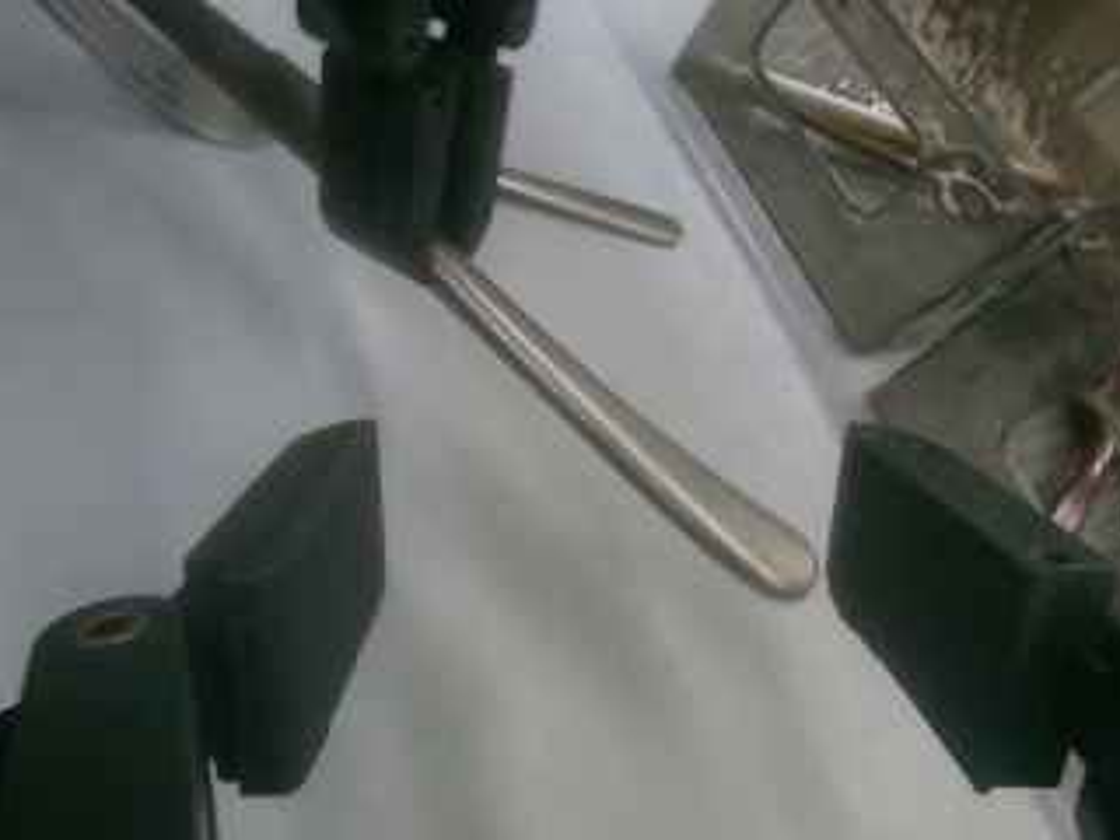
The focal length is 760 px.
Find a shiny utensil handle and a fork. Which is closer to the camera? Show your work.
Shiny utensil handle: pixel (670, 484), depth ≈ 14.7 cm
Fork: pixel (148, 68), depth ≈ 19.6 cm
Depths: 14.7 < 19.6
Answer: shiny utensil handle
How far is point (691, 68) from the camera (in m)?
0.31
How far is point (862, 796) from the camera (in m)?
0.18
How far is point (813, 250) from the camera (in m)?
0.27
